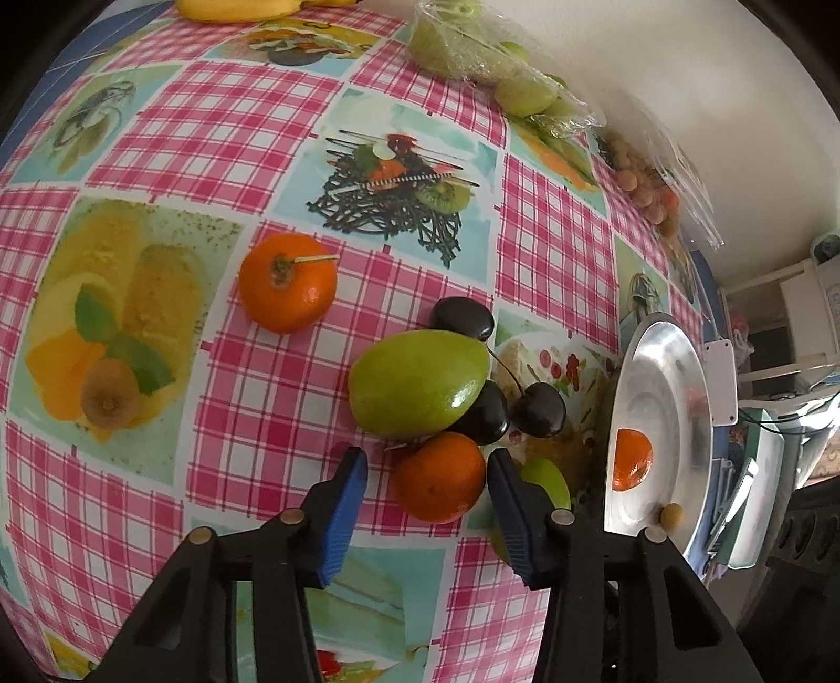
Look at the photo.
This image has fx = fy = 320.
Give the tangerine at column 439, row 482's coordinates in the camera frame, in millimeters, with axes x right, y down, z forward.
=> (5, 38, 104)
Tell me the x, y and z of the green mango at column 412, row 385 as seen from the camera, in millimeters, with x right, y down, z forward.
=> (-4, 5, 104)
